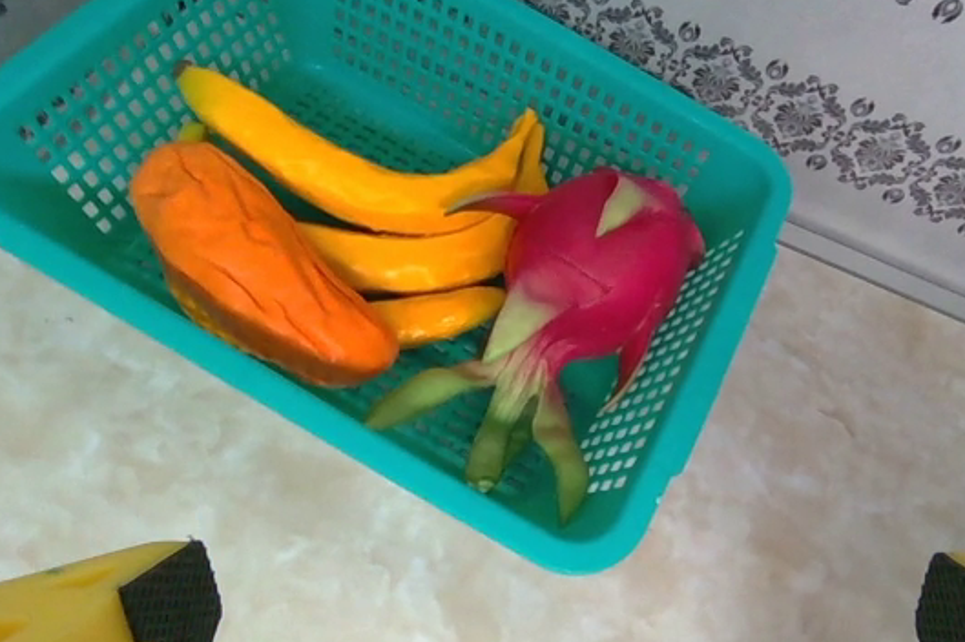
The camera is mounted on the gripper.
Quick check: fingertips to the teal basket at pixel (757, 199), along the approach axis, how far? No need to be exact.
~32 centimeters.
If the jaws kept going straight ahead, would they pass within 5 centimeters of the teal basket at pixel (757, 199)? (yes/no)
No.
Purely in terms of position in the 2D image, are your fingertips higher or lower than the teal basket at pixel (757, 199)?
Lower.
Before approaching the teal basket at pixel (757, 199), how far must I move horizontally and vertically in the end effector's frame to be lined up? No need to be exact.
11 centimeters right, then 4 centimeters down.
